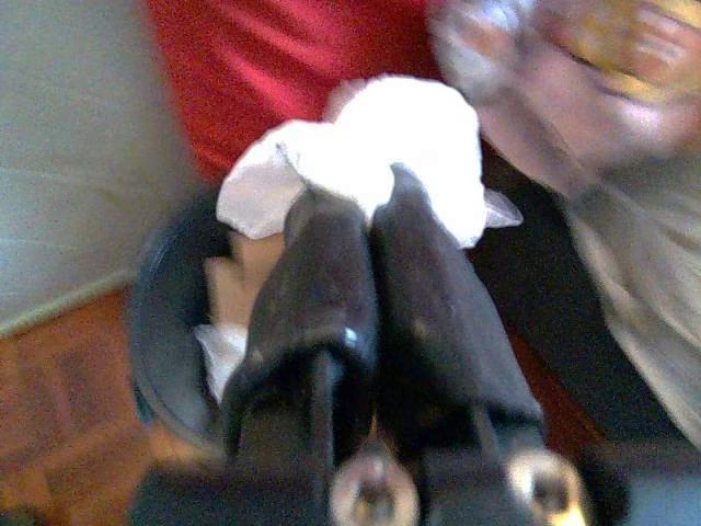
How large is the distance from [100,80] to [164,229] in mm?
142

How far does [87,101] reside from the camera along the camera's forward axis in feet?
1.295

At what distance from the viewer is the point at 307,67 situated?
28.9cm

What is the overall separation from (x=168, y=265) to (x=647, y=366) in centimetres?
45.1

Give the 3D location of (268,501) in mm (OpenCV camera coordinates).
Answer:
(-8, 25, 46)

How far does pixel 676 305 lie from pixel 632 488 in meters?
0.407

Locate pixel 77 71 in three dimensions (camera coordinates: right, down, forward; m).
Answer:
(-0.224, -0.155, 0.368)

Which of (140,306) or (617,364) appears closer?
(140,306)

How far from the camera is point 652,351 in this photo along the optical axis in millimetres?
403

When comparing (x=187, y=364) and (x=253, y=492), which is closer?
(x=253, y=492)

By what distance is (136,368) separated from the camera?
1.214 feet

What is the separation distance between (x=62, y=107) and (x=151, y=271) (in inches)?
6.58

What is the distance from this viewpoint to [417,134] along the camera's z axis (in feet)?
0.312

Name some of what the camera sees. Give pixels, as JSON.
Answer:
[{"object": "dark bin", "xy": [165, 319]}, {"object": "wooden floor", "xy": [67, 382]}, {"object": "white tissue", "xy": [378, 147]}]

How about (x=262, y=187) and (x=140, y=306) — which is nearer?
(x=262, y=187)

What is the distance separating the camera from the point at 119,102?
1.343ft

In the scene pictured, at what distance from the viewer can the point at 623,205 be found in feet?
1.054

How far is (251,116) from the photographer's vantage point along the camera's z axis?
319 millimetres
